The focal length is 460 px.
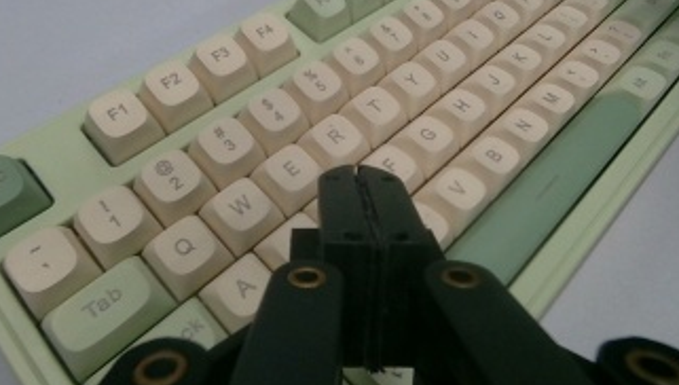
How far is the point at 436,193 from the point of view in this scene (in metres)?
0.139

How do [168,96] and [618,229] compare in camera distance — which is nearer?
[168,96]

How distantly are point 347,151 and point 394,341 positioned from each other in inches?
2.98

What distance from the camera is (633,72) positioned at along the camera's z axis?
0.181 meters

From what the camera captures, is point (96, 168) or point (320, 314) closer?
point (320, 314)

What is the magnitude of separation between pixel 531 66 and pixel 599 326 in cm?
9.3

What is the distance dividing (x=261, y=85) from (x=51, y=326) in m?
0.094

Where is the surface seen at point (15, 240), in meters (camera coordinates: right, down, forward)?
(-0.086, 0.013, 0.116)

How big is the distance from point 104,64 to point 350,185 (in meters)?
0.156

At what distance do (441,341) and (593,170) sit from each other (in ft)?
0.379

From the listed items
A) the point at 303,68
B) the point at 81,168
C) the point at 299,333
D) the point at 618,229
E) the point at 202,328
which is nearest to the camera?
the point at 299,333

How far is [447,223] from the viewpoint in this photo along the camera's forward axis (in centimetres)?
13.5

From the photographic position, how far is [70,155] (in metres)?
0.131

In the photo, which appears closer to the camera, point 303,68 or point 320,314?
point 320,314

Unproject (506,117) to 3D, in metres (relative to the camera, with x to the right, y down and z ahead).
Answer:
(0.057, -0.026, 0.160)

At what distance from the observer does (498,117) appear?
16.8 centimetres

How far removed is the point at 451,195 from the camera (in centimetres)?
13.9

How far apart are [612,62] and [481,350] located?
0.167 meters

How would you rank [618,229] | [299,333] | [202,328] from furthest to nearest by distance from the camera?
[618,229], [202,328], [299,333]

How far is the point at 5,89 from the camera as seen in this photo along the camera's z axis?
0.178 m

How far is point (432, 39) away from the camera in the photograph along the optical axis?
178 millimetres

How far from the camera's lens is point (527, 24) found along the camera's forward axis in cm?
19.3

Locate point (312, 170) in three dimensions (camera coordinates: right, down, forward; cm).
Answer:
(-0.8, -0.7, 13.7)
